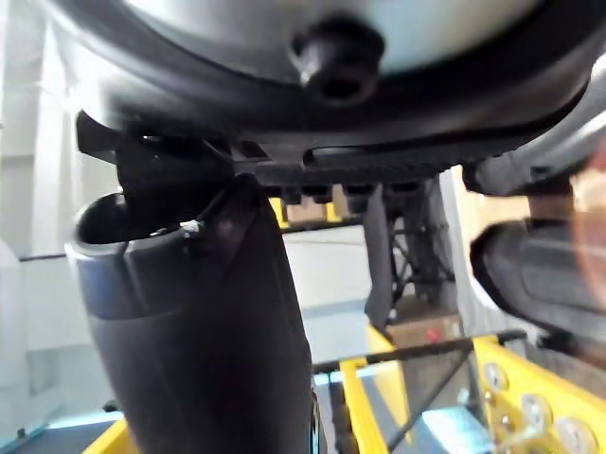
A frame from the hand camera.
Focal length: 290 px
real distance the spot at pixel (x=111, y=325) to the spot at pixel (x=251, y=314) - 27 mm
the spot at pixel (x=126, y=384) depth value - 63 mm
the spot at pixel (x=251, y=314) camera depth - 66 mm
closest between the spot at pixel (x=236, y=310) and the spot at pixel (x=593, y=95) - the spot at pixel (x=236, y=310)
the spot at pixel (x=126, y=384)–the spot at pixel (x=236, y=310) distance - 29 mm
